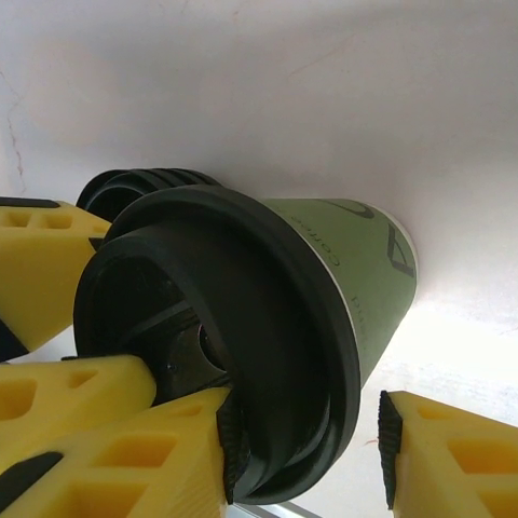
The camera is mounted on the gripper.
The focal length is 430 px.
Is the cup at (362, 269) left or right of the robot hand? right
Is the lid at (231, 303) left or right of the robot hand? left
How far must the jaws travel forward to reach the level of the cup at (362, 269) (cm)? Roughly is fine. 3
